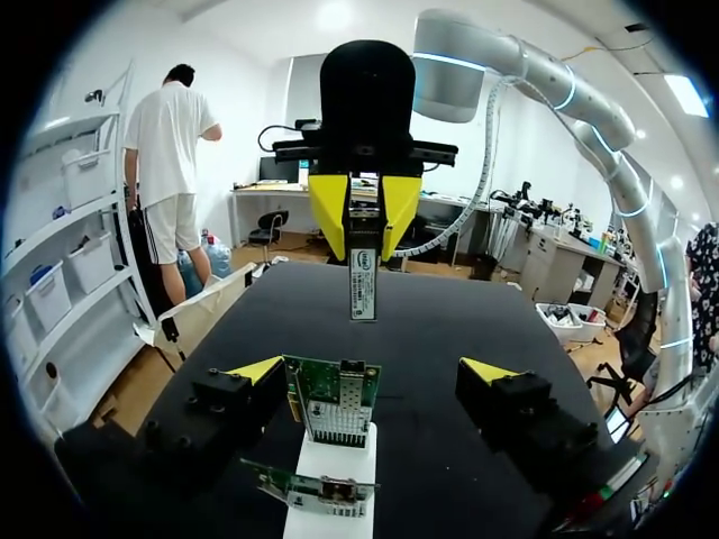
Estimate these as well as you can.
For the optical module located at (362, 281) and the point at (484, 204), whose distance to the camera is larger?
The farther one is the point at (484, 204).
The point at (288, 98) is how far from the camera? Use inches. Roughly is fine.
I'd estimate 92 inches.
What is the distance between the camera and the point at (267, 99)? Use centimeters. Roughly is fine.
Roughly 232 centimeters.
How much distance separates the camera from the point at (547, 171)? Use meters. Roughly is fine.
It's about 2.20 meters away.
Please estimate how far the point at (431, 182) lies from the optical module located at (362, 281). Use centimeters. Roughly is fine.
Roughly 284 centimeters in a straight line.
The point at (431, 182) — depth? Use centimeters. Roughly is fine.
Looks like 264 centimeters.
